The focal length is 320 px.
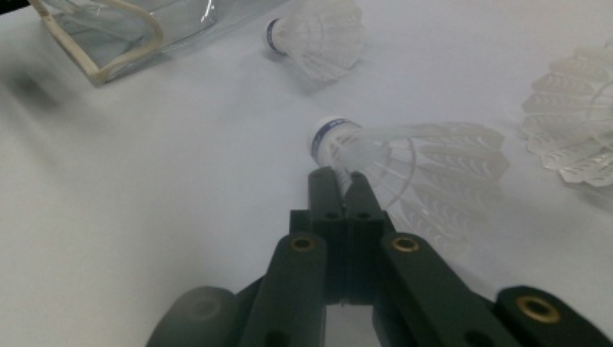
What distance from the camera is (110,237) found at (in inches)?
6.51

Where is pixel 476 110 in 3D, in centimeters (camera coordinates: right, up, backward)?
(10.6, 3.9, -19.4)

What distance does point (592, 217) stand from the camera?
0.467 feet

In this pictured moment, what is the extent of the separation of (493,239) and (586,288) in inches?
1.42

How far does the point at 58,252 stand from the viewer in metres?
0.164

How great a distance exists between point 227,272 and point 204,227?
0.096ft

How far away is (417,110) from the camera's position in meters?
0.200

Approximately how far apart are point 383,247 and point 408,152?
72 millimetres

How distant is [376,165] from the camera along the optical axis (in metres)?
0.135

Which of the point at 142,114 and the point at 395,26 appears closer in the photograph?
the point at 142,114

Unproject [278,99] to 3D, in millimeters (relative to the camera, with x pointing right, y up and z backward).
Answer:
(-20, 53, -224)

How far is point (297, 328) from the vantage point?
0.158ft

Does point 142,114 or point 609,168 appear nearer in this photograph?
point 609,168

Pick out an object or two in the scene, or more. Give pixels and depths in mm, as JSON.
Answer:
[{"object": "white shuttlecock", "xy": [425, 164], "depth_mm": 129}]

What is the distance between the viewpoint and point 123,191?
0.605 ft

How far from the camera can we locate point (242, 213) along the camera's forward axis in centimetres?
16.5

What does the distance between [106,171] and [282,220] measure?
123mm
